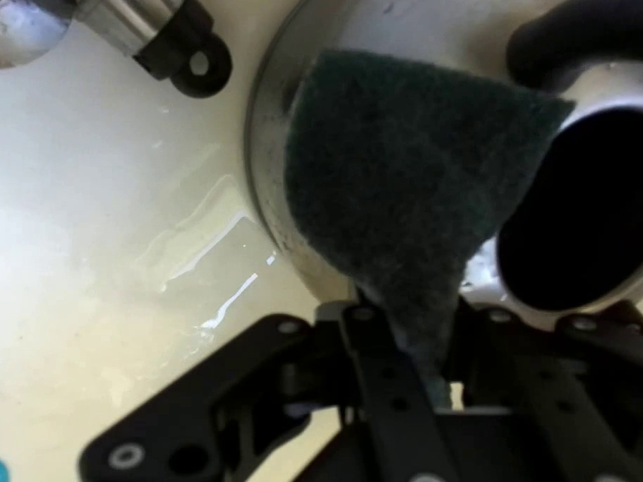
depth of the point at column 237, row 464
Measure in mm.
=> 100 mm
Tell me the distance from the camera to the point at column 188, row 311. Measure in mm.
=> 283 mm
Which is farther out, the point at column 583, row 70 or the point at column 17, row 93?
=> The point at column 17, row 93
